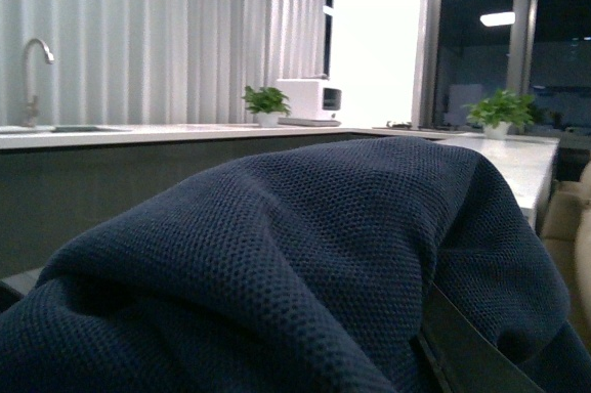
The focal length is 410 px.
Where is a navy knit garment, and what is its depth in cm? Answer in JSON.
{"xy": [287, 251], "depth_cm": 6.8}
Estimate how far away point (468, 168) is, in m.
0.102
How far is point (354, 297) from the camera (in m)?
0.067
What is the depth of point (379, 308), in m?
0.068
